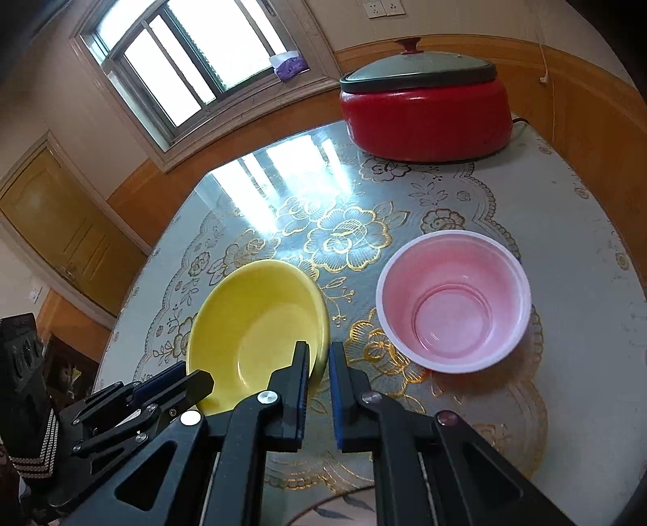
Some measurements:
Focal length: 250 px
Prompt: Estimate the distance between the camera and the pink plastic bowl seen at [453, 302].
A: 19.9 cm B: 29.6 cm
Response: A

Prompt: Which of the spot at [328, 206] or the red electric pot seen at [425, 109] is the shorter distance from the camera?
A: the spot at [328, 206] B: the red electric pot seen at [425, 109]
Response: B

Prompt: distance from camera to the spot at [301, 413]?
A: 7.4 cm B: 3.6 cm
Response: A

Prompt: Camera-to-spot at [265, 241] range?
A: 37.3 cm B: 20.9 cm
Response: A

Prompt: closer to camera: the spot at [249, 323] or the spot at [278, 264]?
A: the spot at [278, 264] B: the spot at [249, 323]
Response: A

